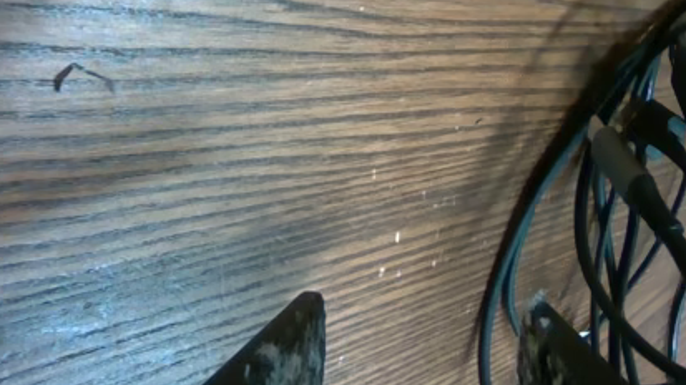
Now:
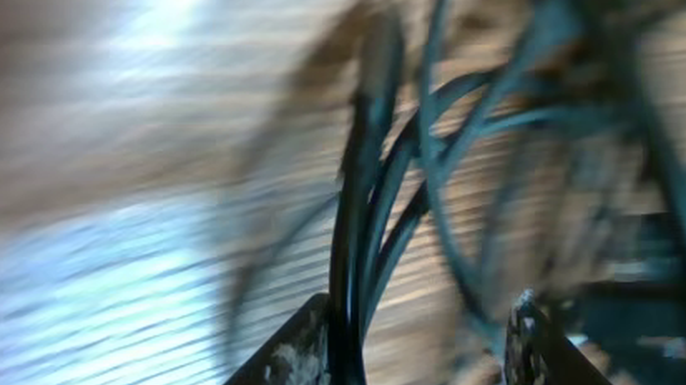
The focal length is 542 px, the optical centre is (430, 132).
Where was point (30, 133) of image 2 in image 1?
[275, 151]
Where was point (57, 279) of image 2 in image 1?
[275, 262]
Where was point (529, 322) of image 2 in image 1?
on the gripper
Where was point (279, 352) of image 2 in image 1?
on the gripper
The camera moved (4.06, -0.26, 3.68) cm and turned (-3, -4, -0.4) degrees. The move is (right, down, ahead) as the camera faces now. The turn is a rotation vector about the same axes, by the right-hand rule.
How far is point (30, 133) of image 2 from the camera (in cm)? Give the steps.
Same point in image 1: (275, 151)
Lens distortion: small
With the camera's turn undone = (275, 151) rotated by (3, 4, 0.4) degrees = (315, 122)
Parallax in x = 315 - 30 = 285 px
Pixels from centre = 315 - 430 = -115 px
Depth = (focal length * move right - pixels from centre * move ahead) / parallax = (542 * 4.06 - (-115) * 3.68) / 285 = (2200.52 - (-423.2)) / 285 = 2623.72 / 285 = 9.2 cm
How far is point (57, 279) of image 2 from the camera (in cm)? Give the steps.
Same point in image 1: (275, 262)
Lens distortion: small
With the camera's turn undone = (275, 262) rotated by (3, 4, 0.4) degrees = (316, 229)
Parallax in x = 316 - 57 = 259 px
Pixels from centre = 316 - 430 = -114 px
Depth = (focal length * move right - pixels from centre * move ahead) / parallax = (542 * 4.06 - (-114) * 3.68) / 259 = (2200.52 - (-419.52)) / 259 = 2620.04 / 259 = 10.1 cm
